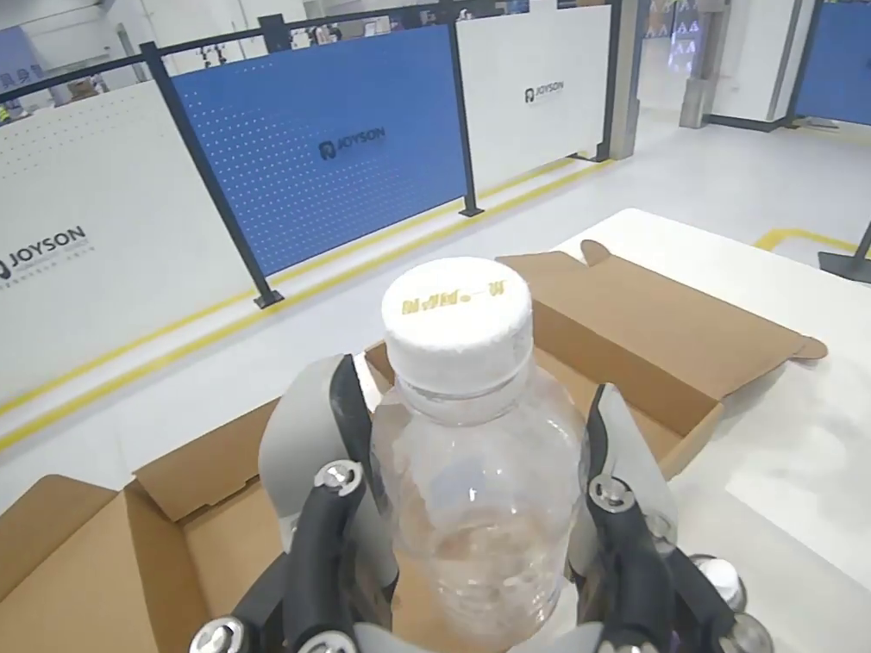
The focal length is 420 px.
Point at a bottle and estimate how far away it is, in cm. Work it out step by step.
Pixel: (470, 475)
Edges: (371, 449), (580, 461)
Span in the image = sqrt((580 - 371)^2 + (461 - 449)^2) = 209 px
Real span ≈ 5.5 cm
Distance from the camera = focal length * real span / span in the image = 420 * 5.5 / 209 = 11.1 cm
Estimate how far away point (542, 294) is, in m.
0.533
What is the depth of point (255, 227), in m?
2.093
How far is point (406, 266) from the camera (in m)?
2.366
